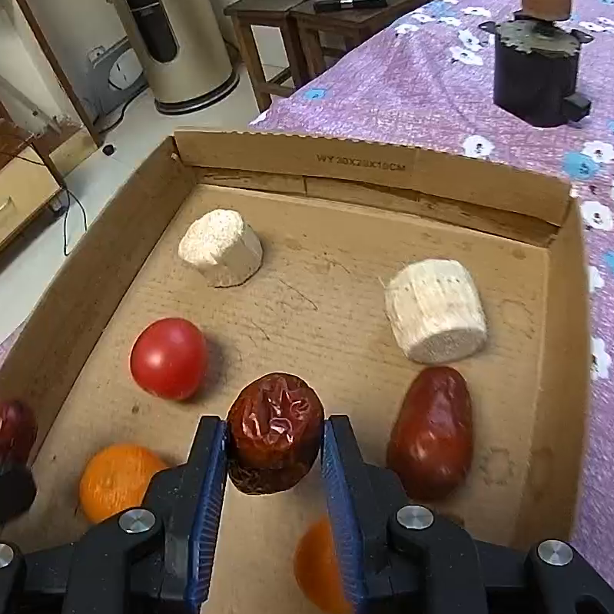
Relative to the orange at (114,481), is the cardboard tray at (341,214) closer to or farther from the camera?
farther
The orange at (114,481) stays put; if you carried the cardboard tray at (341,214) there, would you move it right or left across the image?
left
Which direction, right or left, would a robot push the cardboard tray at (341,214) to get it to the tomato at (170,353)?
left
